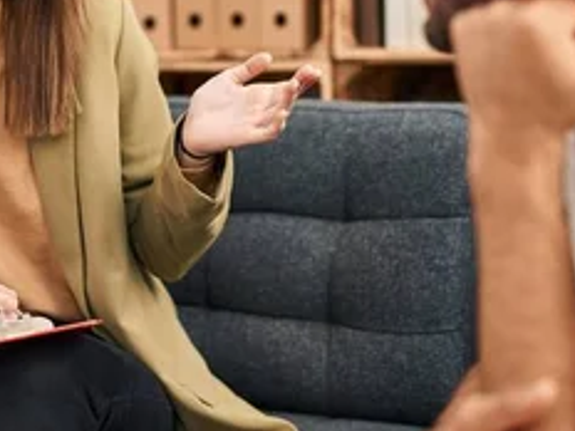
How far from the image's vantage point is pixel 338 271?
1.83 m

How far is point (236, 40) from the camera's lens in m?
2.69

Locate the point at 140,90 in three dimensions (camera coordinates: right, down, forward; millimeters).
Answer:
(-175, -148, 1717)

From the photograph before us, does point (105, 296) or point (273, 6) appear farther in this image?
point (273, 6)

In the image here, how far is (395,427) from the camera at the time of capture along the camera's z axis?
1.77 meters

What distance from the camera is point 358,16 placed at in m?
2.63

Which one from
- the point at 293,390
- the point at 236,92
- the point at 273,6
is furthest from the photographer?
the point at 273,6

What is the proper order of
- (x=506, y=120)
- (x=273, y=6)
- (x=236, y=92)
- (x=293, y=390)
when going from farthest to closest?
(x=273, y=6) > (x=293, y=390) > (x=236, y=92) > (x=506, y=120)

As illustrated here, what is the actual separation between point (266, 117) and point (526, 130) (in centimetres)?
67

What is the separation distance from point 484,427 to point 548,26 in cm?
24

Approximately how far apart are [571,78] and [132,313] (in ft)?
2.92

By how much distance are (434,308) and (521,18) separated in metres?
0.95

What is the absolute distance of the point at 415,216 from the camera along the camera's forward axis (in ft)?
5.86

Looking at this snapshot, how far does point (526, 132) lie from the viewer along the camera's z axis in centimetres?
86

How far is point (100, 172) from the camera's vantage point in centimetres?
164

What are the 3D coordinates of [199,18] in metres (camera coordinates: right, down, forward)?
(-0.17, -0.37, 2.73)

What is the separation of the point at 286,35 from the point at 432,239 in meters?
0.96

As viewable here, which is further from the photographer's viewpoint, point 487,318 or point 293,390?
point 293,390

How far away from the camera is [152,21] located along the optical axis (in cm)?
279

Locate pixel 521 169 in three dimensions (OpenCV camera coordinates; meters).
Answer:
(0.14, -0.03, 0.86)

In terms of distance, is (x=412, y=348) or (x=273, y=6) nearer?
(x=412, y=348)

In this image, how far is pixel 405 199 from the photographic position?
179 centimetres

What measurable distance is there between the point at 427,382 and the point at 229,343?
0.28 metres
